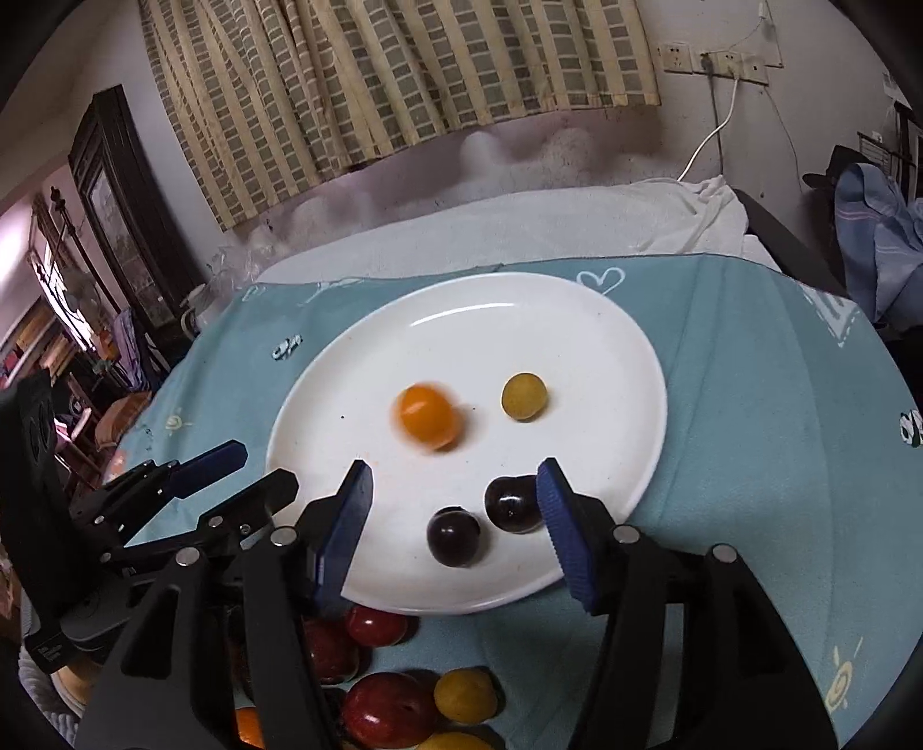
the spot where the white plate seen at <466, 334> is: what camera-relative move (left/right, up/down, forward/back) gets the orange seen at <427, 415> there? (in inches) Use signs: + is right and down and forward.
(0.9, -2.1, 3.4)
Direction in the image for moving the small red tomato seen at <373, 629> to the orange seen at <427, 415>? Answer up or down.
up
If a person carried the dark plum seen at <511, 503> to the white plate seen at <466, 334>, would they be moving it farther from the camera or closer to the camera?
farther
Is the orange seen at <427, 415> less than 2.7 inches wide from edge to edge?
Yes
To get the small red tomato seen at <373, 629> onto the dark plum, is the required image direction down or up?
up
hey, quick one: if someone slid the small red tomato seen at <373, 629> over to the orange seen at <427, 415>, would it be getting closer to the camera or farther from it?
farther
